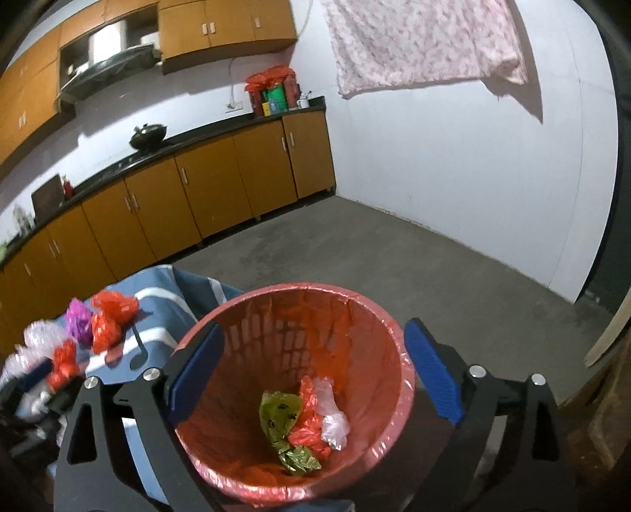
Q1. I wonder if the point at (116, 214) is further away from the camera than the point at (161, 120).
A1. no

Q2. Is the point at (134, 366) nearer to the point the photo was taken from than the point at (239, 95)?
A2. yes

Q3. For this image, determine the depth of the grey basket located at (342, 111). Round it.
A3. No grey basket in view, so I can't say.

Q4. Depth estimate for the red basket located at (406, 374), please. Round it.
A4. around 0.19 m

